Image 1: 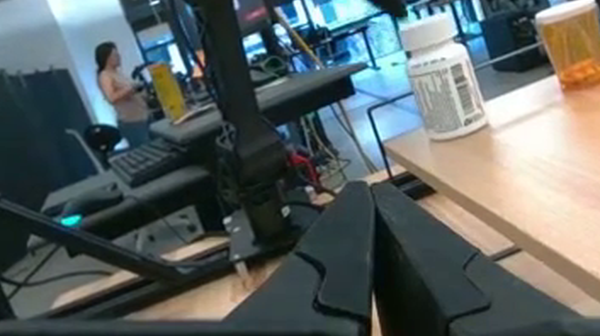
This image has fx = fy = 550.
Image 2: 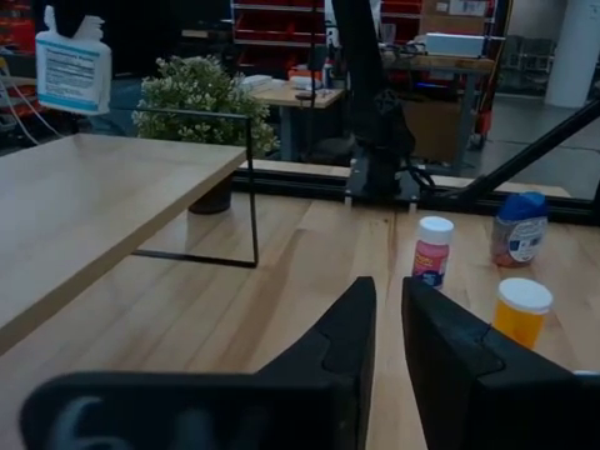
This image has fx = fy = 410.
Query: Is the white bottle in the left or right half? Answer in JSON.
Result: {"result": "left"}
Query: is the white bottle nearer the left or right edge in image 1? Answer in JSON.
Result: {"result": "right"}
